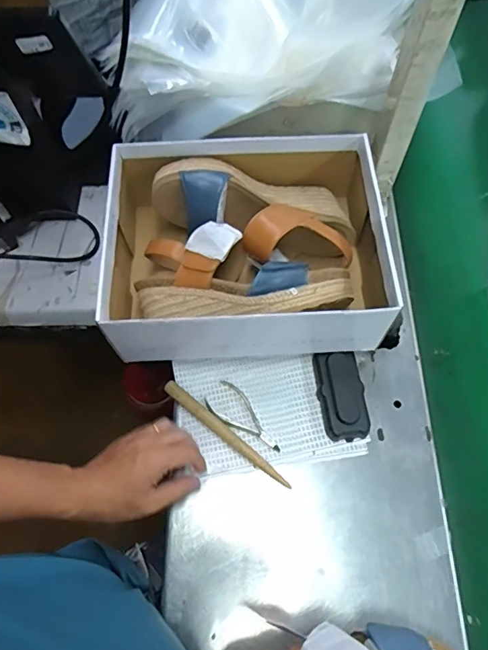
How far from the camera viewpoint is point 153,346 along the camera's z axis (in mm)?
513

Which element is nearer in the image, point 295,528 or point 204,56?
point 295,528

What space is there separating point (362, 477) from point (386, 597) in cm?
11.5

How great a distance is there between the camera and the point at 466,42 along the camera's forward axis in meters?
0.94

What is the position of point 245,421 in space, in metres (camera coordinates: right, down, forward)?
(0.002, 0.112, 0.541)

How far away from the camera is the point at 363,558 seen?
0.48 metres

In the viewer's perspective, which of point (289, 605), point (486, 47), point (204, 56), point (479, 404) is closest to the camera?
point (289, 605)

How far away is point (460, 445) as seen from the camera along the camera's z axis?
0.54m

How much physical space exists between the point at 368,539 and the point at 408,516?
0.163 feet

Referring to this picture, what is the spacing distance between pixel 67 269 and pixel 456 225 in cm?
56.8

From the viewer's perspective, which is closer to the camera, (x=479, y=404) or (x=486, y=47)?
(x=479, y=404)

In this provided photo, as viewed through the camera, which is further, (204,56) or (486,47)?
(486,47)

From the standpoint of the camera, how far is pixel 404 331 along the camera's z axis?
588mm

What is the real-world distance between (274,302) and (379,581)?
302mm

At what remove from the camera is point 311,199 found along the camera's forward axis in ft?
1.94

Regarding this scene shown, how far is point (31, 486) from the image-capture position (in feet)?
1.31

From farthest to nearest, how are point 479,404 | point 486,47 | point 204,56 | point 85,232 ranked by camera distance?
point 486,47 > point 85,232 > point 204,56 > point 479,404

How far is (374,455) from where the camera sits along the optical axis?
52.4 cm

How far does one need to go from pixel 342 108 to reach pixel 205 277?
13.66 inches

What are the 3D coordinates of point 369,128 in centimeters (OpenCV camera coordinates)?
(18.2, -28.5, 68.0)

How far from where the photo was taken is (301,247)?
1.966 ft

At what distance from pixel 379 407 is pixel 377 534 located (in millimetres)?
138

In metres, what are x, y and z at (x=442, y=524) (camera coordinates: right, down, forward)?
(0.208, 0.209, 0.490)
